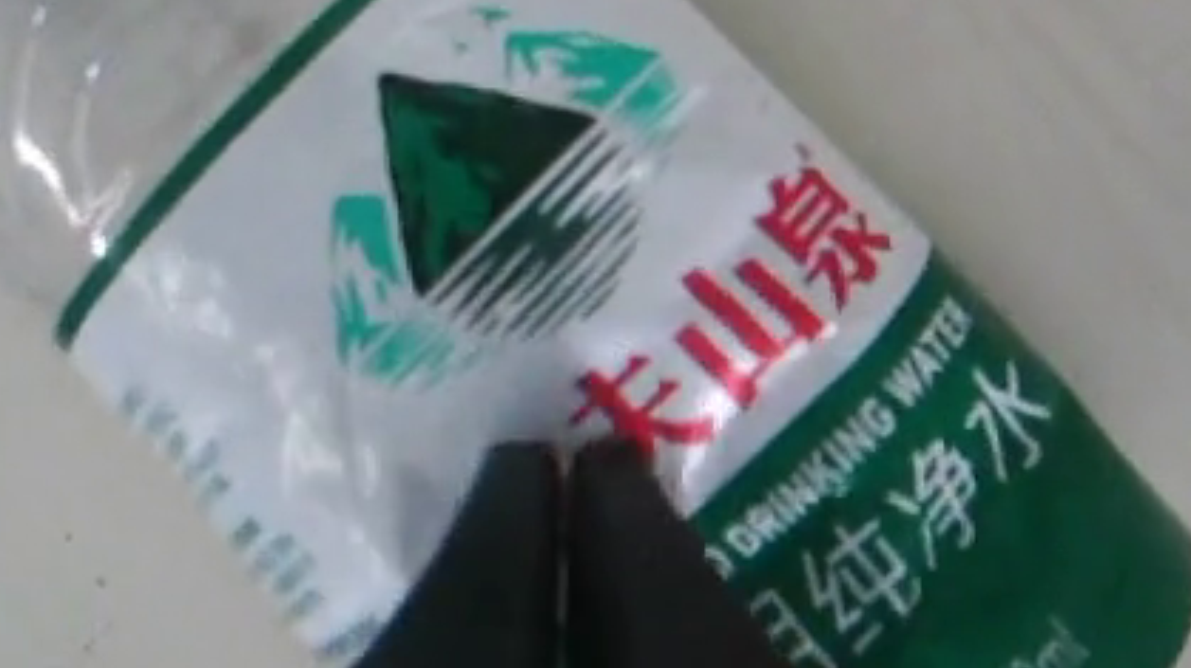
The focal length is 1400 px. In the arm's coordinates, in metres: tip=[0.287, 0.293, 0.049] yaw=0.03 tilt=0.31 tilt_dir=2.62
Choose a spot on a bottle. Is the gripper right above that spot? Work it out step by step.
Bottle: pixel (538, 171)
Spot straight below the gripper: (680, 362)
Error right in the image ≈ -0.008 m
Error up in the image ≈ 0.028 m
Image right, in the arm's axes = (cos(yaw), sin(yaw)) = (cos(0.03), sin(0.03)) = (1.000, 0.030)
Image up, in the arm's axes = (-sin(yaw), cos(yaw)) = (-0.030, 1.000)
Move = error right × image right + error up × image up = -0.008 × (1.000, 0.030) + 0.028 × (-0.030, 1.000) = (-0.009, 0.028) m
Goal = tip + move = (0.287, 0.293) + (-0.009, 0.028) = (0.278, 0.321) m
Length of the move = √((-0.009)² + 0.028²) = 0.029 m
Lined up (within 0.02 m)? 0.029 ≥ 0.02, so no
